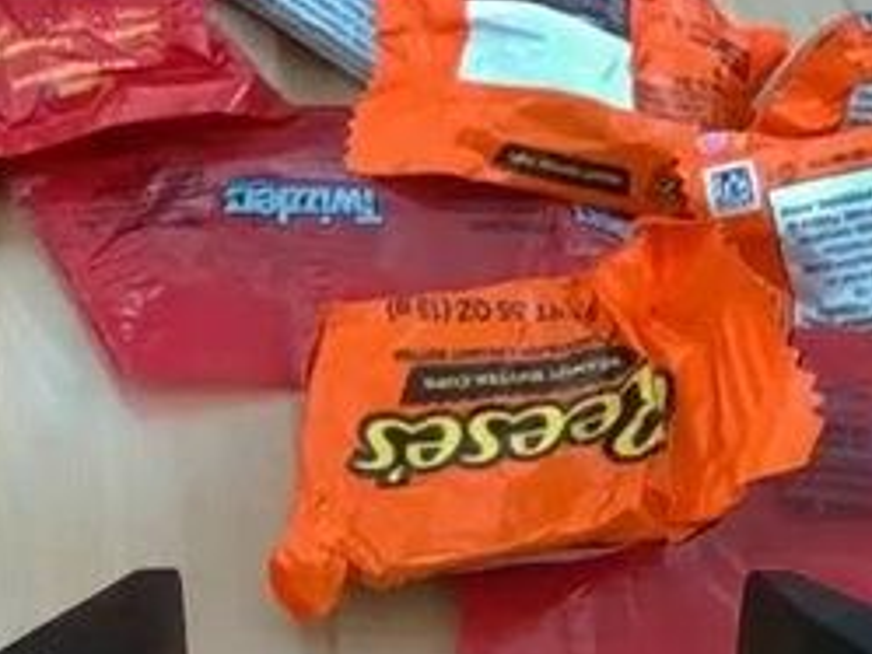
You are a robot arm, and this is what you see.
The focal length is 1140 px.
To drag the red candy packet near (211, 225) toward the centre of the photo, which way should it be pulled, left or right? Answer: Right.
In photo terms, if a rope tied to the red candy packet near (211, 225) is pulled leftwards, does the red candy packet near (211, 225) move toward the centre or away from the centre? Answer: Away from the centre.
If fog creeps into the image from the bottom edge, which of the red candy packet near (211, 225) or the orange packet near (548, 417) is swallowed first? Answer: The orange packet.
